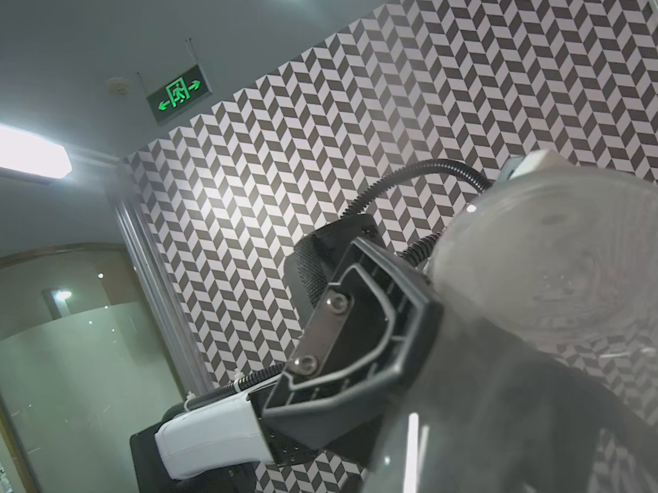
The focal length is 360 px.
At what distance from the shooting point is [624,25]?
0.53 meters

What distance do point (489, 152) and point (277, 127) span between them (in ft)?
1.28

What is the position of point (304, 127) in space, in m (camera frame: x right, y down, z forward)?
(-0.035, -0.201, 0.709)

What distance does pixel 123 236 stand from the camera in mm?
826

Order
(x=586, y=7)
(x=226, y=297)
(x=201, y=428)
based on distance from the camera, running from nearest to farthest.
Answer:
(x=201, y=428), (x=586, y=7), (x=226, y=297)

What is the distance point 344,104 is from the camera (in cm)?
68.2

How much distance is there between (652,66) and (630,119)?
0.08 metres

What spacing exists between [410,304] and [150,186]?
0.84 meters

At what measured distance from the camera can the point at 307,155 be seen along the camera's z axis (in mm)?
704

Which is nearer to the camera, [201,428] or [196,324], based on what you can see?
[201,428]

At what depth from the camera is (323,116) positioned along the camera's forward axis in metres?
0.69

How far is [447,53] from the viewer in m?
0.62

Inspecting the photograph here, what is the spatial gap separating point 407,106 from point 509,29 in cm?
20.6

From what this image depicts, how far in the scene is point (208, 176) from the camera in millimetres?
780

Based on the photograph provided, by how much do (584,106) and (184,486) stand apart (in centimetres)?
73.4

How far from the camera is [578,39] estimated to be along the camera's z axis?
0.55 meters

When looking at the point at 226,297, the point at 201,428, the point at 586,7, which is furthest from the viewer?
the point at 226,297

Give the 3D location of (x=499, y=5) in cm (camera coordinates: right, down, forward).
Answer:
(29.2, -38.1, 59.4)

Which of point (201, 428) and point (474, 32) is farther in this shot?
point (474, 32)

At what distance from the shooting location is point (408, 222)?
0.63 m

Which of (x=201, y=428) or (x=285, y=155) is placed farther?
(x=285, y=155)

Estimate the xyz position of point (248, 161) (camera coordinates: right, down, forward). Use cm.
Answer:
(-14.0, -14.6, 74.8)

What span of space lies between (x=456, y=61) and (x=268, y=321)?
1.828 feet
